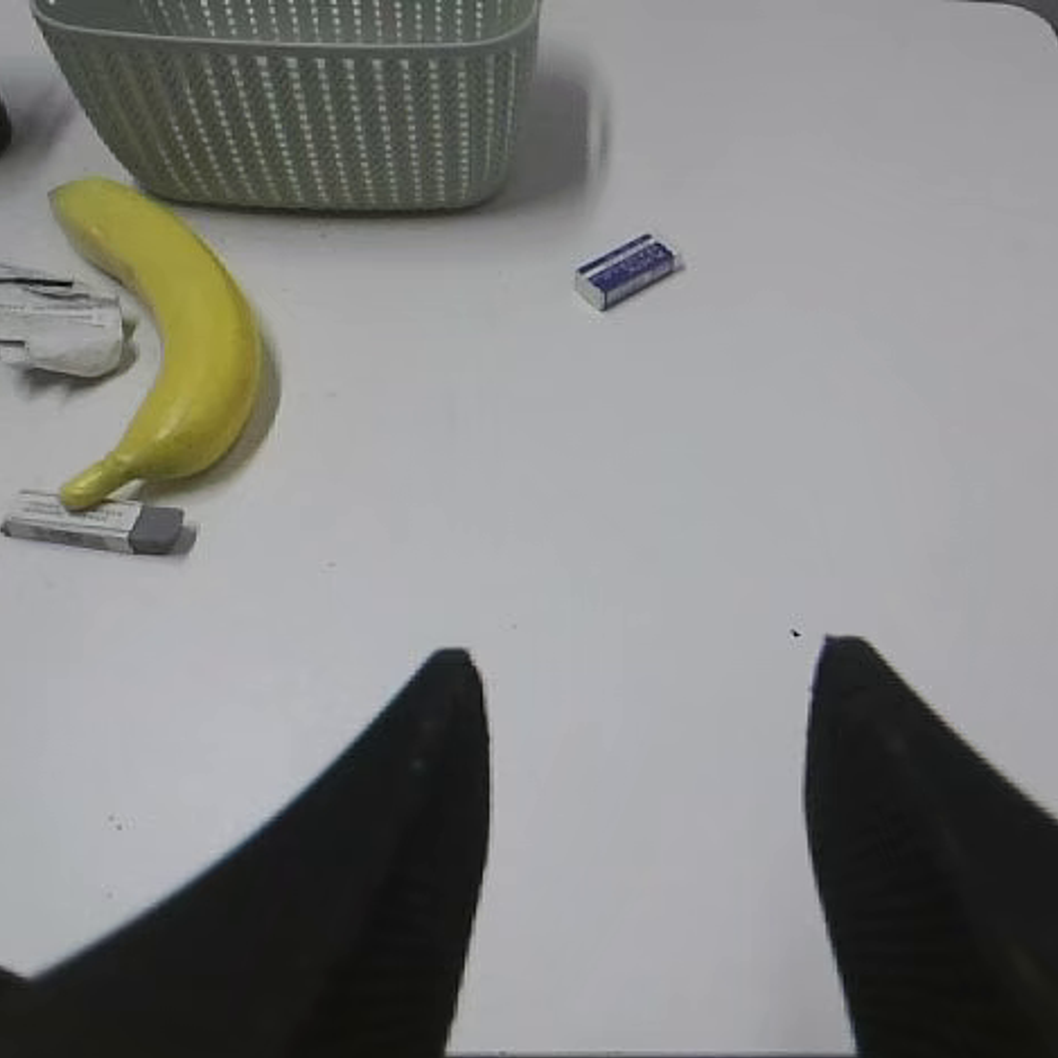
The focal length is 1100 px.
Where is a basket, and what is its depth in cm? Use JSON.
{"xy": [242, 102], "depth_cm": 45.5}
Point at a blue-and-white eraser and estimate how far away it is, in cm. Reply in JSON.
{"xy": [644, 260], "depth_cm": 48.6}
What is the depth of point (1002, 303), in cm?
49.9
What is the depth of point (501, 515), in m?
0.407
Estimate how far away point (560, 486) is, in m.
0.417
